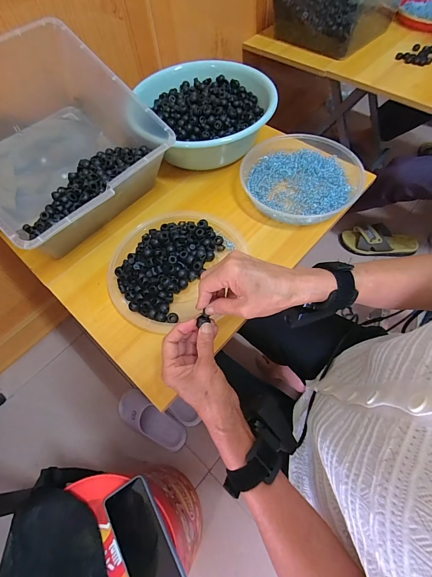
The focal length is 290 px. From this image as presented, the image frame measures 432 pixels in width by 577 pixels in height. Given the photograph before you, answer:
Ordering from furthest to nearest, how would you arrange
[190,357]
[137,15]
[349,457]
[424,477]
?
[137,15] > [190,357] > [349,457] > [424,477]

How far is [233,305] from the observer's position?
0.31m

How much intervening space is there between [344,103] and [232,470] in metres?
1.16

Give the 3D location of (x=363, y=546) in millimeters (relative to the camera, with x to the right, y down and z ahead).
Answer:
(104, 181, 200)

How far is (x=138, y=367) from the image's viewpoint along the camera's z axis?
41.5cm

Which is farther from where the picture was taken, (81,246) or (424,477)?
(81,246)

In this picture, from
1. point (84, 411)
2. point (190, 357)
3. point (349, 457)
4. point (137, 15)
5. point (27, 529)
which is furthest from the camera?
point (84, 411)

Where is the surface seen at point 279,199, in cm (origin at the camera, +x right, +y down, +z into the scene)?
(12.2, -17.2, 55.1)

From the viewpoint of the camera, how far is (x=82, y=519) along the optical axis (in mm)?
455

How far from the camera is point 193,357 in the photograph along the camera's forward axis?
35.6cm

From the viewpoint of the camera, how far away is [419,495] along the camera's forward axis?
16.5cm

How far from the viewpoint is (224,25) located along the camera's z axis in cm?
91.0

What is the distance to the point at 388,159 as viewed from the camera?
1185 mm

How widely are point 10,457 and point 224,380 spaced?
0.87 meters

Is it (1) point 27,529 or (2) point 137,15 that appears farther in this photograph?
(2) point 137,15

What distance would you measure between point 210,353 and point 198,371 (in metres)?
0.02

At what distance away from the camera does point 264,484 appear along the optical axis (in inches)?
11.04

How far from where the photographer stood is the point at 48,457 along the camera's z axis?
0.81 m

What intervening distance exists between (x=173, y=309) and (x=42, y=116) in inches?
19.34

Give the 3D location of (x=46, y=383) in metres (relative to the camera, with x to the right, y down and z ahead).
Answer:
(-0.545, 0.307, 0.920)

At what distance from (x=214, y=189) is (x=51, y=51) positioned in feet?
1.20

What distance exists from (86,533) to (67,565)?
0.133 ft

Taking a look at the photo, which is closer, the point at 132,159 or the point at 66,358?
the point at 132,159
